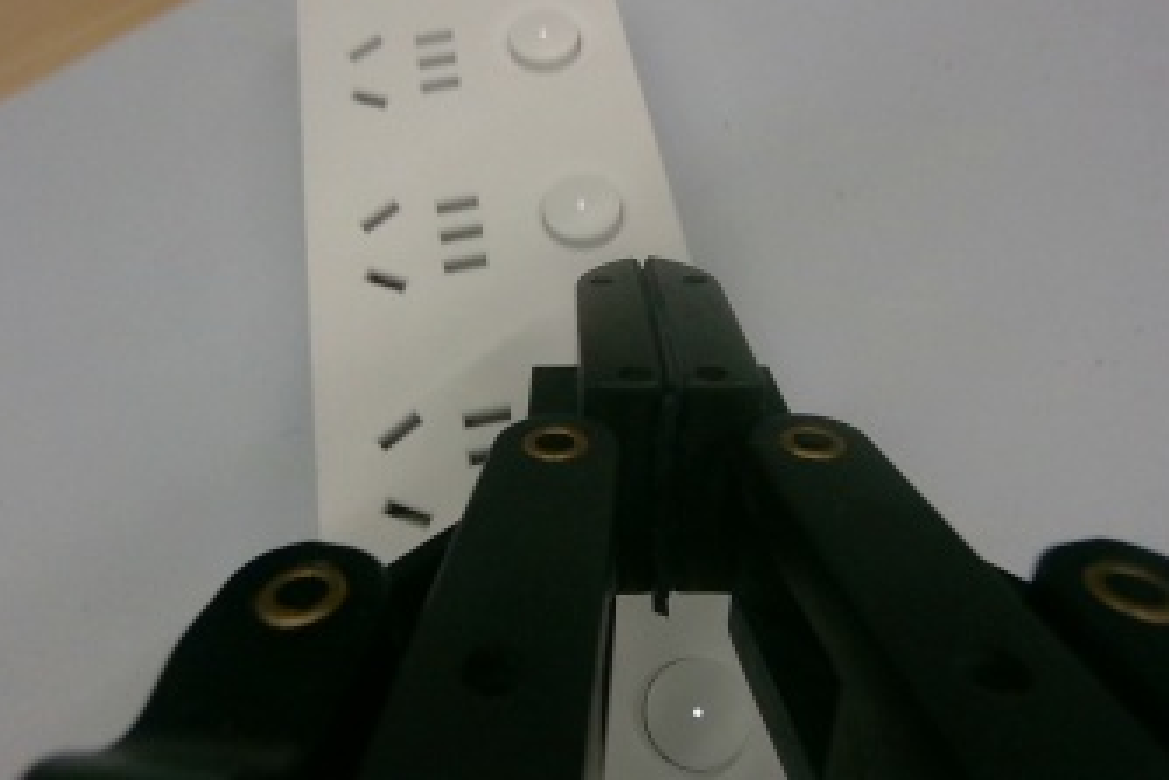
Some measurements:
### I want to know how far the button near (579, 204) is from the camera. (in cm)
13.6 cm

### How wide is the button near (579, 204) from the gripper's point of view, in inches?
0.5 in

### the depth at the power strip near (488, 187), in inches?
5.5 in

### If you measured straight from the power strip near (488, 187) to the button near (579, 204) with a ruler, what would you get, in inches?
0.7 in

